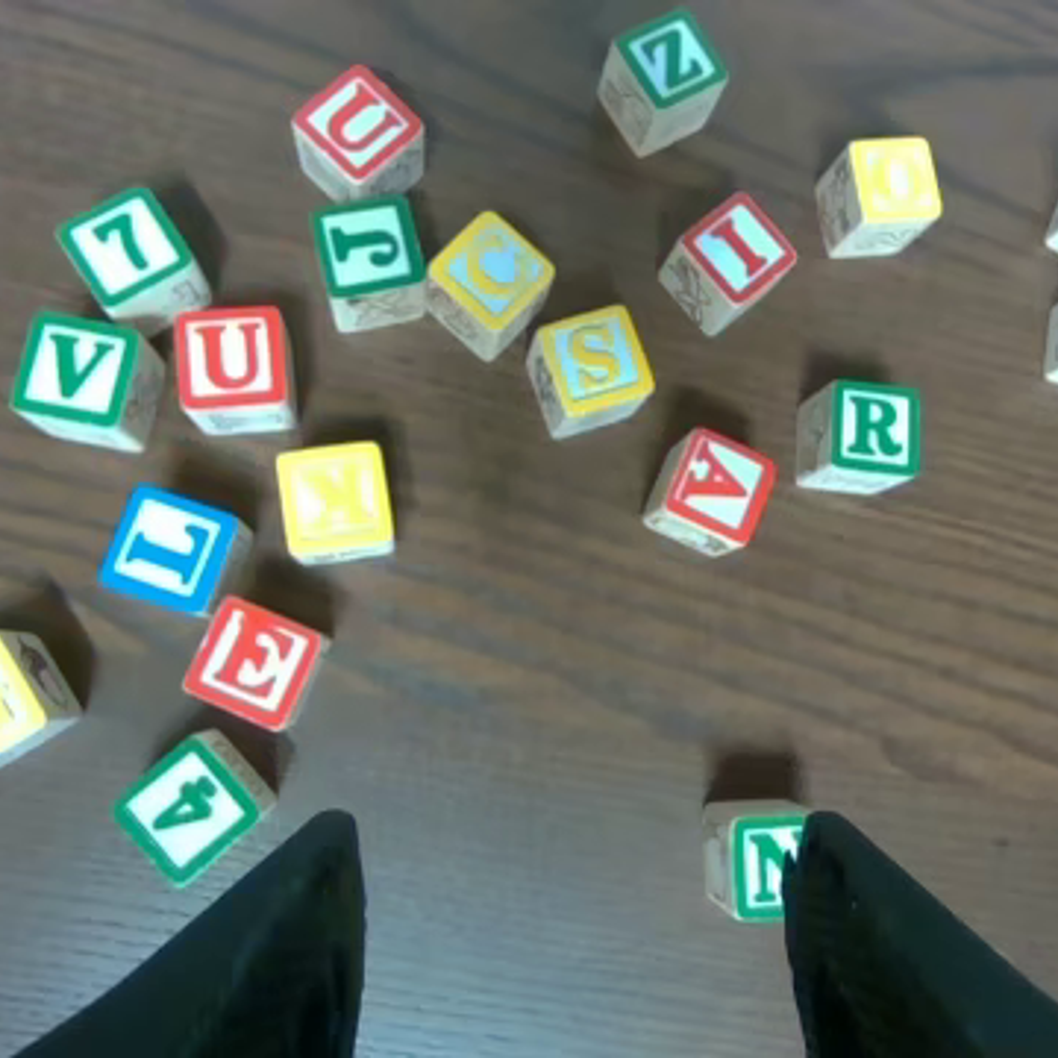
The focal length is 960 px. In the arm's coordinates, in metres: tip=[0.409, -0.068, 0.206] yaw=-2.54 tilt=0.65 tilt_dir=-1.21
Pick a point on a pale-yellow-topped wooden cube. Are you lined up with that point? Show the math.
Pale-yellow-topped wooden cube: at (877, 189)
Spot straight below the gripper: (444, 752)
Gap right in the image: about 0.135 m
Gap up in the image: about 0.185 m
Image right, in the arm's axes = (cos(yaw), sin(yaw)) = (cos(-2.54), sin(-2.54)) = (-0.824, -0.566)
Image up, in the arm's axes = (-sin(yaw), cos(yaw)) = (0.566, -0.824)
Move = gap right * image right + gap up * image up = 0.135 * (-0.824, -0.566) + 0.185 * (0.566, -0.824) = (-0.007, -0.229) m
New position = tip + move = (0.409, -0.068) + (-0.007, -0.229) = (0.402, -0.297) m
Length of the move = sqrt((-0.007)^2 + (-0.229)^2) = 0.229 m
Lined up (within 0.02 m)? 0.229 >= 0.02, so no
